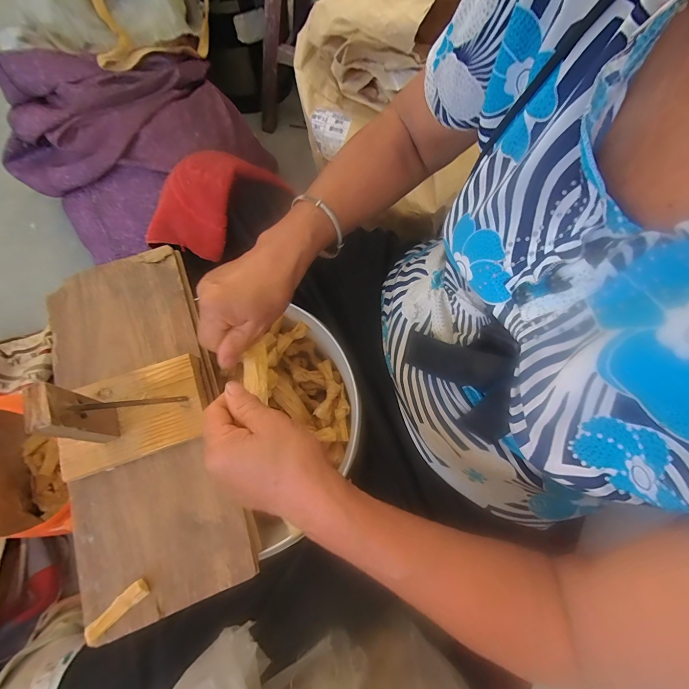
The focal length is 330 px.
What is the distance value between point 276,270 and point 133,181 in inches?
19.18

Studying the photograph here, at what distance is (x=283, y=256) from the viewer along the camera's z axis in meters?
0.287

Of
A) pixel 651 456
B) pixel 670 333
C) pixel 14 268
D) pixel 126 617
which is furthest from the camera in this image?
pixel 14 268

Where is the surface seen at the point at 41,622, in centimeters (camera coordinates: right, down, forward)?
(-48.4, 44.5, 52.1)

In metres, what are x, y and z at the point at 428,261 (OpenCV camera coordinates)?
(0.084, -0.083, 0.325)

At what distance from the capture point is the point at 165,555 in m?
0.312

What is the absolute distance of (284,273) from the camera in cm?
28.7

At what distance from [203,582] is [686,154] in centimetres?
43.9

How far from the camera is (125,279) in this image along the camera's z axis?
39.1cm

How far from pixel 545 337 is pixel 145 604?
1.314 ft

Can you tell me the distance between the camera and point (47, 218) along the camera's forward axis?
0.773 metres

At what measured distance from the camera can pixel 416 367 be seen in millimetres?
300

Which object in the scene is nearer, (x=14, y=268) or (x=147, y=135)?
(x=147, y=135)

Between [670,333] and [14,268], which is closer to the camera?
[670,333]

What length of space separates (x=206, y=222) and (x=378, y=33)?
34.5 cm

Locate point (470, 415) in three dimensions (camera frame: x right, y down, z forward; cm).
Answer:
(10.1, 5.7, 26.1)

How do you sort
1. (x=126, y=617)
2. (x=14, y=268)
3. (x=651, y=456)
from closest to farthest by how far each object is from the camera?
(x=651, y=456) → (x=126, y=617) → (x=14, y=268)

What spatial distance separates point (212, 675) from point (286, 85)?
1.067 m

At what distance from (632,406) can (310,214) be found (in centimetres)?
27.0

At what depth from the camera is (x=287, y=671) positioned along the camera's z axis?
305 millimetres

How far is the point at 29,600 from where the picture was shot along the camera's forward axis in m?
0.520

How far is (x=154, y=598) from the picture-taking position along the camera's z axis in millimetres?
301

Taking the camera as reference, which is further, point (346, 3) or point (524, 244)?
point (346, 3)
